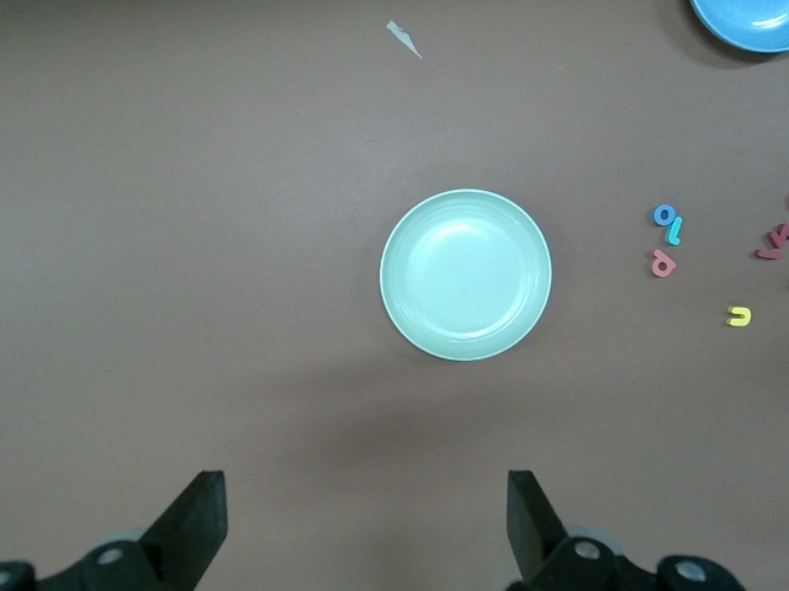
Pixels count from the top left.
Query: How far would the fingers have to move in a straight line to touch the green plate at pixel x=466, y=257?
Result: approx. 425 mm
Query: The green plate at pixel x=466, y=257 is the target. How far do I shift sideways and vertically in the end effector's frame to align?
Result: right by 90 mm, up by 77 mm
